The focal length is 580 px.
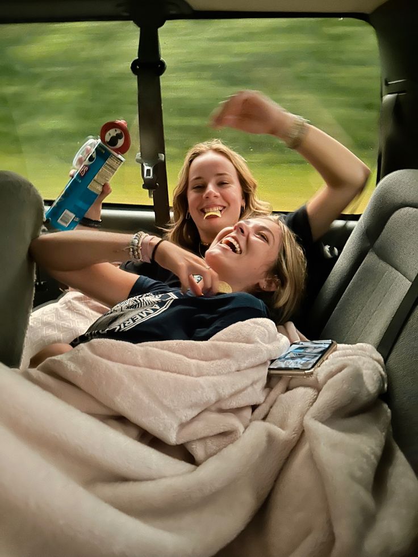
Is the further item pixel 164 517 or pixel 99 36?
pixel 99 36

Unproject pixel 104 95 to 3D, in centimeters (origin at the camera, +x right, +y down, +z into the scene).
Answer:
(-20, -35, 110)

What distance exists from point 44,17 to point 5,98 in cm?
16

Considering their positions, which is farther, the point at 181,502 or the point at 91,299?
the point at 91,299

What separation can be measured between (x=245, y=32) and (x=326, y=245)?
46 cm

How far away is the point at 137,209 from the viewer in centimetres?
110

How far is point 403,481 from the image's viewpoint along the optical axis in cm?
78

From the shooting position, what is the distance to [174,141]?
3.57 ft

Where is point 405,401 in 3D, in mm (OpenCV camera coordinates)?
(296, 186, 875)

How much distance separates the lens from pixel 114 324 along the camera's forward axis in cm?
98

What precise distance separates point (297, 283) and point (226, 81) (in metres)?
0.40

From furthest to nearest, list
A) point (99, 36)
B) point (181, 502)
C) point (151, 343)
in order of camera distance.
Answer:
1. point (99, 36)
2. point (151, 343)
3. point (181, 502)

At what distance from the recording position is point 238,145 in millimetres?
1012

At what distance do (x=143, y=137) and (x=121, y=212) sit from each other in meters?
0.15

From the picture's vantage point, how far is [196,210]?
1.11m

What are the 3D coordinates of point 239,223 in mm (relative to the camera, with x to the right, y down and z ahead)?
(55, -99, 1053)

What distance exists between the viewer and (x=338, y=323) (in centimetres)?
111

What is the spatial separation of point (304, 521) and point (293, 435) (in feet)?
0.37

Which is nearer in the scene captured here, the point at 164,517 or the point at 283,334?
the point at 164,517

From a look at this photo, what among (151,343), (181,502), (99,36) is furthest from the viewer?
(99,36)

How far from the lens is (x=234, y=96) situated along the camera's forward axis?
980mm

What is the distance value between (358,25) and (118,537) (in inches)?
33.6

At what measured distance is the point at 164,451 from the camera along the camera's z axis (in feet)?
2.58
